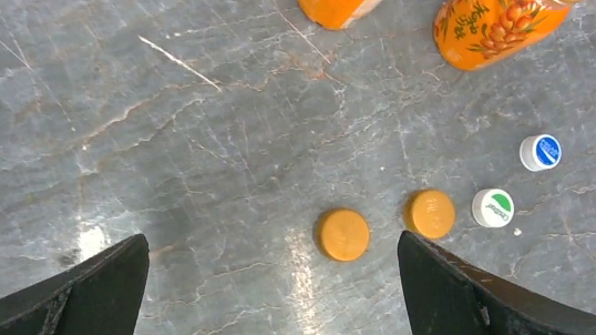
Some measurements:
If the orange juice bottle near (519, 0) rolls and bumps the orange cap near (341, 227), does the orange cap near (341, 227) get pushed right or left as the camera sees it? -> left
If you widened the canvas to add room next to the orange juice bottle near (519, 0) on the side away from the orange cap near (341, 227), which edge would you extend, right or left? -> right
